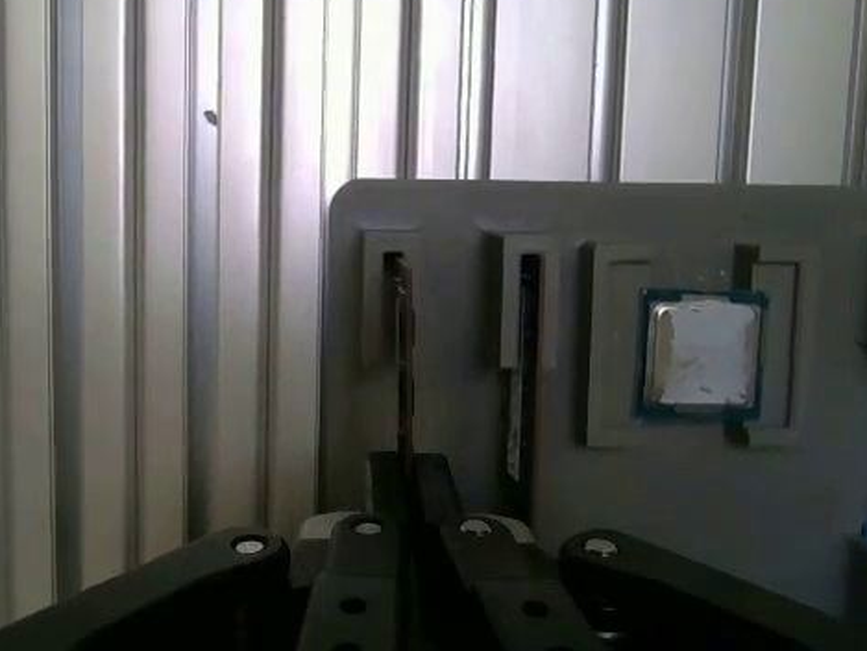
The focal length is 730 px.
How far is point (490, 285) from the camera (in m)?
0.206
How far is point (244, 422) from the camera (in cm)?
22.0
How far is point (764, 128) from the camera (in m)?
0.216
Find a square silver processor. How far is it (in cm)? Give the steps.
Position in the image: (703, 337)
Edge pixels: (699, 407), (705, 296)
Apparent size = √((705 − 699)² + (407 − 296)²) = 111 px
Actual size ≈ 3.1 cm
Depth = focal length × actual size ÷ apparent size = 730 × 3.1 ÷ 111 = 20.4 cm
